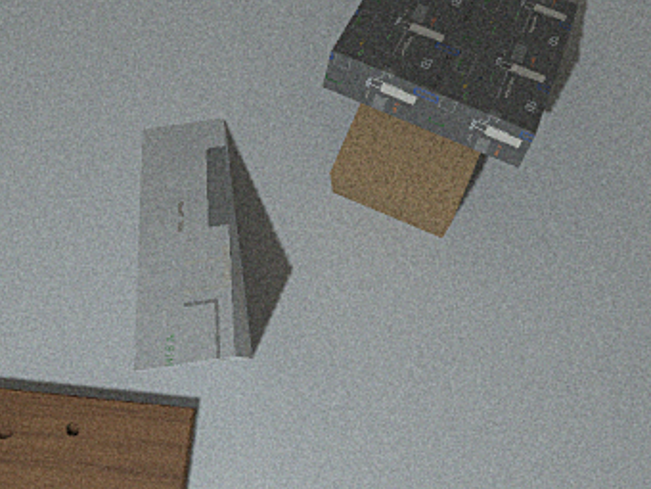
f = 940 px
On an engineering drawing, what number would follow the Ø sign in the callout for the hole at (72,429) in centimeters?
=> ~0.7 centimeters
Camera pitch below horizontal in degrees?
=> ~82 deg
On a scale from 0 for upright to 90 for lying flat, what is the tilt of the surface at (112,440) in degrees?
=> ~90 deg
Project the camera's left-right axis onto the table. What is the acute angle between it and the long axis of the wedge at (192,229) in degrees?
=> ~82 deg
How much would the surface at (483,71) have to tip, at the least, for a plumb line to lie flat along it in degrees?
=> ~60 deg
